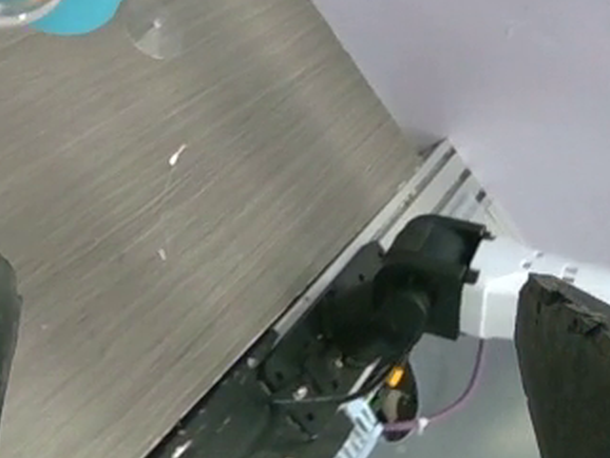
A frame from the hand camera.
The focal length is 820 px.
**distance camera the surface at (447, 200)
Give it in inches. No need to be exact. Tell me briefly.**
The depth of the surface at (447, 200) is 35 in.

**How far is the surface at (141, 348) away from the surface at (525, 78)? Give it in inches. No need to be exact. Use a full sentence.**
A string stretched from the surface at (141, 348) to the surface at (525, 78) would measure 19 in.

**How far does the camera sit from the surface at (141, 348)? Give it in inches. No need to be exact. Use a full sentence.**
The z-distance from the camera to the surface at (141, 348) is 22 in.

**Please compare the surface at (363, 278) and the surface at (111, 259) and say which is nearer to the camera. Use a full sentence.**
Of the surface at (363, 278) and the surface at (111, 259), the camera is closer to the surface at (111, 259).

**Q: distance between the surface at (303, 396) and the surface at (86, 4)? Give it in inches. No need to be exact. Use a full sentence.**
The segment joining the surface at (303, 396) and the surface at (86, 4) has a length of 14 in.

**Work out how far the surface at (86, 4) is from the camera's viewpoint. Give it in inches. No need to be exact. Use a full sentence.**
The surface at (86, 4) appears at a camera distance of 15 in.

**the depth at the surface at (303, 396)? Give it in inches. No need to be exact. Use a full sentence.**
The picture puts the surface at (303, 396) at a depth of 25 in.

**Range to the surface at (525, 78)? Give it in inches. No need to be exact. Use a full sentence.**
Seen from the camera, the surface at (525, 78) lies at a depth of 33 in.

